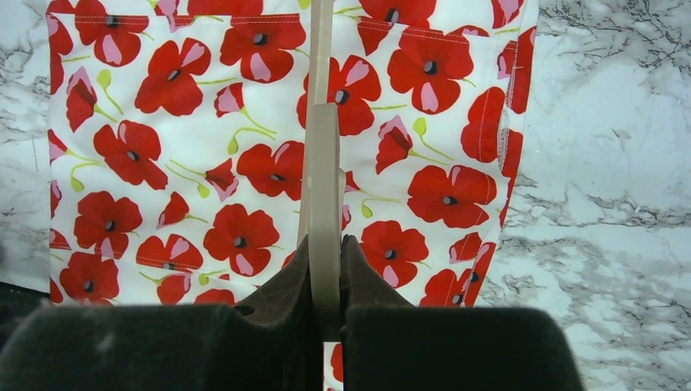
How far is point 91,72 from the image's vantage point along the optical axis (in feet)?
0.878

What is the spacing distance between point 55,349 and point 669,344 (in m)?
0.413

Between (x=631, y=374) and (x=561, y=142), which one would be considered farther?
(x=631, y=374)

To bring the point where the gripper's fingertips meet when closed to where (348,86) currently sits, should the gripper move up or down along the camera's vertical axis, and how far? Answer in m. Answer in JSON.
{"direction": "up", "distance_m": 0.100}

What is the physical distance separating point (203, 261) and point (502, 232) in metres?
0.247

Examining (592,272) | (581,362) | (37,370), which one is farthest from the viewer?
(581,362)

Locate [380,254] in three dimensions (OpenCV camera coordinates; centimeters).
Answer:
(2.7, 4.7, 29.1)

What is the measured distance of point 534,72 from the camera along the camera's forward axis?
0.823ft

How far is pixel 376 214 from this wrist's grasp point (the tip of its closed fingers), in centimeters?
13.4

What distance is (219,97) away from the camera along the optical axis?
0.829 feet

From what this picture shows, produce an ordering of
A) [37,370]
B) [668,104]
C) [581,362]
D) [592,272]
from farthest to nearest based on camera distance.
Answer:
1. [581,362]
2. [592,272]
3. [668,104]
4. [37,370]

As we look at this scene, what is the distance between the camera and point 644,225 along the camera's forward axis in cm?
27.2

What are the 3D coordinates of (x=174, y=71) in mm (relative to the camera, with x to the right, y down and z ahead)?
(-125, -91, 253)

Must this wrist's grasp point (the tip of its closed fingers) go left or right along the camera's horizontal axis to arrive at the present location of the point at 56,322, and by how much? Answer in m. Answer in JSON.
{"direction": "left", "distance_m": 0.022}

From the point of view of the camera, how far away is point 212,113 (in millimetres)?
258

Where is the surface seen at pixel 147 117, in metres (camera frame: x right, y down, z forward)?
(-0.149, -0.059, 0.260)

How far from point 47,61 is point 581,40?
1.335 feet

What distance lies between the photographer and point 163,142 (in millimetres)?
268

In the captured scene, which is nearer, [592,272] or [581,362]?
[592,272]

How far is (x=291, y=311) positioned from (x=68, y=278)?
13.06 inches

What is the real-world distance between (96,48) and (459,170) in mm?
290

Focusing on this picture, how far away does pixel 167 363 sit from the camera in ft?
0.100

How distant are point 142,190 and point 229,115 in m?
0.109

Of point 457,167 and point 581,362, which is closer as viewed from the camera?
point 457,167

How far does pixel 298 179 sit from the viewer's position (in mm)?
272

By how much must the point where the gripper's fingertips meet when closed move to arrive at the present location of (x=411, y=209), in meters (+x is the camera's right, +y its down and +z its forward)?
(0.055, -0.009, 0.127)

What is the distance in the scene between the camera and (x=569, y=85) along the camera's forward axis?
0.824 feet
